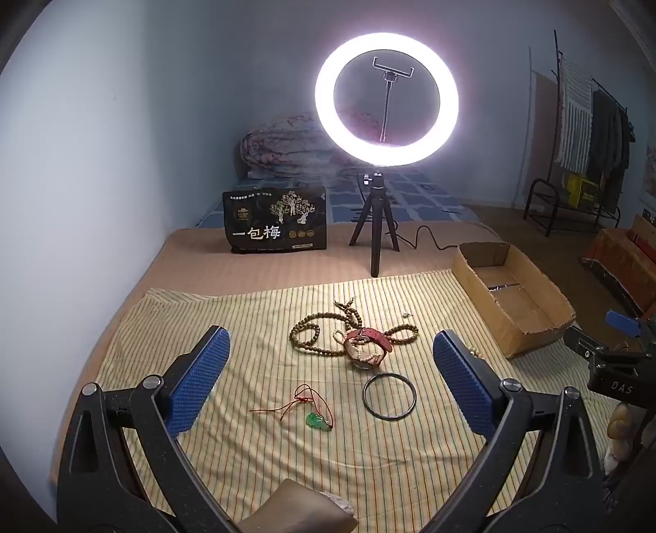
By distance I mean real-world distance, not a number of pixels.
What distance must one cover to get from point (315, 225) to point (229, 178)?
2.488 feet

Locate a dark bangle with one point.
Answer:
[389,396]

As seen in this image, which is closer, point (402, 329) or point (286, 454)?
point (286, 454)

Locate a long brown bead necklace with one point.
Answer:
[312, 331]

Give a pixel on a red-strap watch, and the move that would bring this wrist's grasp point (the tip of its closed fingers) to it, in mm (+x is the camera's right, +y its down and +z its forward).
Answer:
(373,336), offset (57, 64, 177)

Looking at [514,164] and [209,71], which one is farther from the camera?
[514,164]

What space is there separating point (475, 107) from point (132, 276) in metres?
2.184

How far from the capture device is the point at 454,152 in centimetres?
162.9

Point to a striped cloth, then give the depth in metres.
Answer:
(262, 459), 0.213 metres

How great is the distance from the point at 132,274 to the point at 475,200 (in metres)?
2.251

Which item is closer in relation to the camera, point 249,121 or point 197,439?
point 197,439

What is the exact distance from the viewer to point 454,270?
1.615 feet

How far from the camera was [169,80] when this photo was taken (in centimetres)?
49.7

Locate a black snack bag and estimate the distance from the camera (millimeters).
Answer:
[274,219], 560 millimeters

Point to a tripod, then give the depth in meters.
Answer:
(377,205), 0.494 meters

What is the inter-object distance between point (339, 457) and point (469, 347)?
25.2 centimetres

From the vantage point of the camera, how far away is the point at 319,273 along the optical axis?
0.522 metres

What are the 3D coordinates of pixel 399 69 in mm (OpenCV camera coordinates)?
(122, -325, 332)

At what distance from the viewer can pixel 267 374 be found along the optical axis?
318mm

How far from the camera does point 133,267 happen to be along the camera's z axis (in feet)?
1.541

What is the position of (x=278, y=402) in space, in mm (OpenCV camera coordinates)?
(-64, 183, 281)

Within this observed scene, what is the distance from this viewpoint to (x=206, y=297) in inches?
17.50

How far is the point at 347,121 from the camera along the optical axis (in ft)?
1.381
